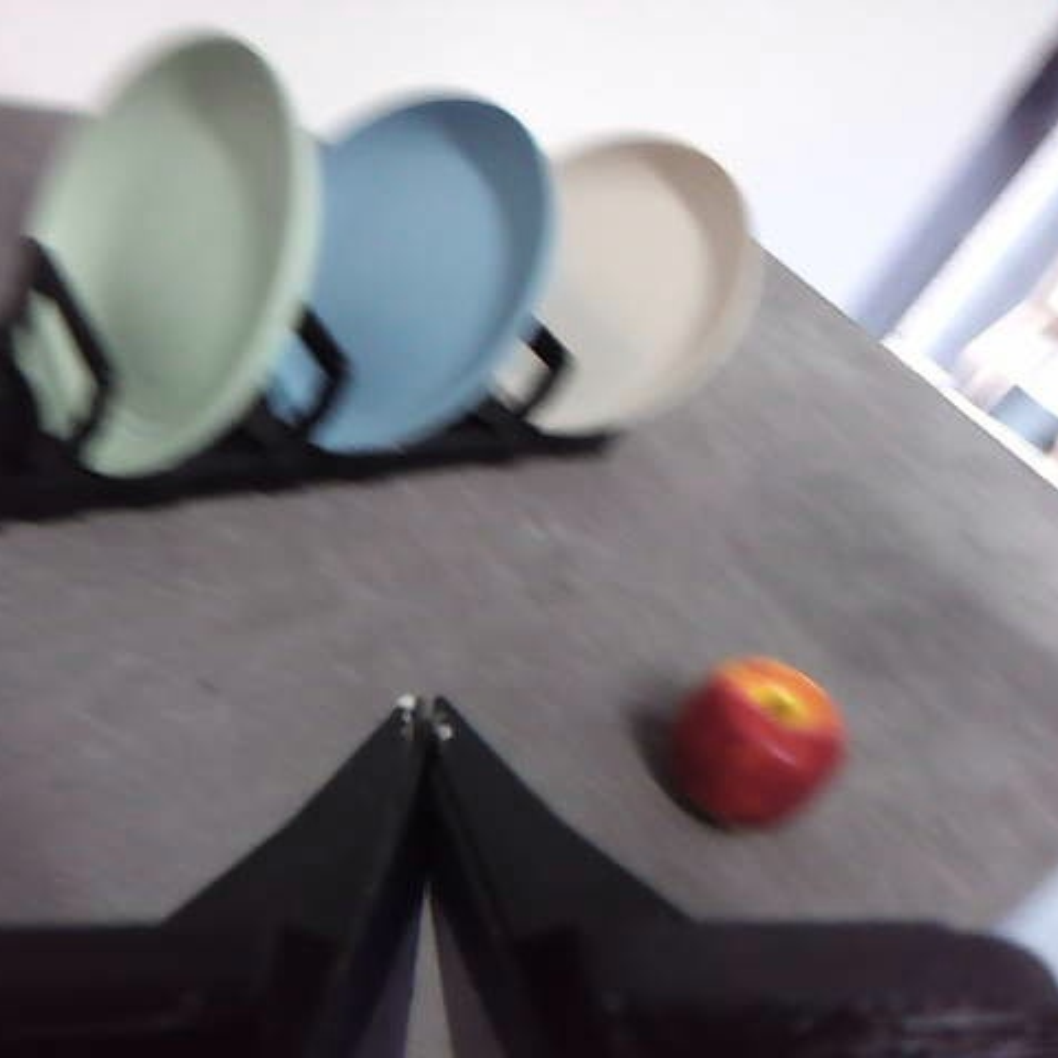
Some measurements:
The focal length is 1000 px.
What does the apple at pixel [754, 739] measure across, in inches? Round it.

3 inches.

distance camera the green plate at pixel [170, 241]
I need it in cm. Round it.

47 centimeters.

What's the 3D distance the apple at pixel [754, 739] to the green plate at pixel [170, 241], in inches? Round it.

14 inches.

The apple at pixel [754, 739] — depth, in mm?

418 millimeters.

